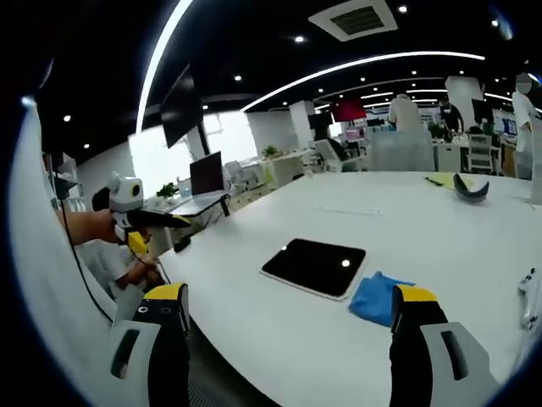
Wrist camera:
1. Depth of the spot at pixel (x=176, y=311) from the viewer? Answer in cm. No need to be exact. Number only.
7
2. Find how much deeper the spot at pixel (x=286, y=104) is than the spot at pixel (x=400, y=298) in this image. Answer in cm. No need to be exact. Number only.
589
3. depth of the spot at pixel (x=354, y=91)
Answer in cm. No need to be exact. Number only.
519
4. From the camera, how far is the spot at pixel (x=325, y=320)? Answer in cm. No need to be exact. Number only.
26
